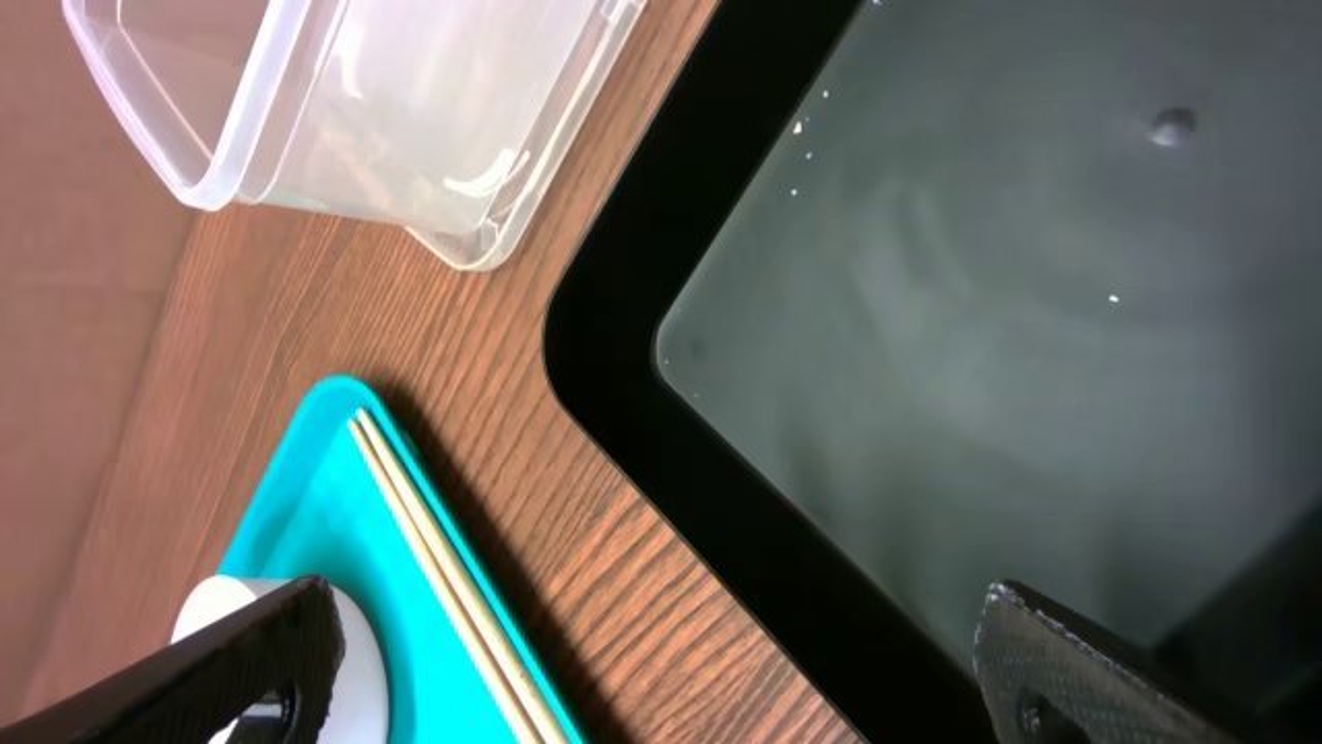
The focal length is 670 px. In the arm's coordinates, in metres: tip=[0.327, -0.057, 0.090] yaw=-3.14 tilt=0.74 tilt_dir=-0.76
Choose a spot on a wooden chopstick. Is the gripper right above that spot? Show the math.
Wooden chopstick: pixel (484, 660)
Where the gripper would land: (865, 518)
Offset right in the image ≈ -0.137 m
Offset up in the image ≈ -0.064 m
Image right, in the arm's axes = (cos(yaw), sin(yaw)) = (cos(-3.14), sin(-3.14)) = (-1.000, -0.002)
Image up, in the arm's axes = (-sin(yaw), cos(yaw)) = (0.002, -1.000)
Move = offset right × image right + offset up × image up = -0.137 × (-1.000, -0.002) + (-0.064) × (0.002, -1.000) = (0.137, 0.064) m
Goal = tip + move = (0.327, -0.057) + (0.137, 0.064) = (0.464, 0.007) m
Distance to move = √(0.137² + 0.064²) = 0.151 m
Lined up (within 0.02 m)? 0.151 ≥ 0.02, so no
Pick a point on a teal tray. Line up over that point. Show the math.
Teal tray: pixel (319, 528)
Where the gripper would land: (865, 518)
Offset right in the image ≈ -0.268 m
Offset up in the image ≈ -0.031 m
Image right, in the arm's axes = (cos(yaw), sin(yaw)) = (cos(-3.14), sin(-3.14)) = (-1.000, -0.002)
Image up, in the arm's axes = (-sin(yaw), cos(yaw)) = (0.002, -1.000)
Move = offset right × image right + offset up × image up = -0.268 × (-1.000, -0.002) + (-0.031) × (0.002, -1.000) = (0.268, 0.032) m
Goal = tip + move = (0.327, -0.057) + (0.268, 0.032) = (0.595, -0.025) m
Distance to move = √(0.268² + 0.032²) = 0.270 m
Lined up to begin with (within 0.02 m)? 0.270 ≥ 0.02, so no
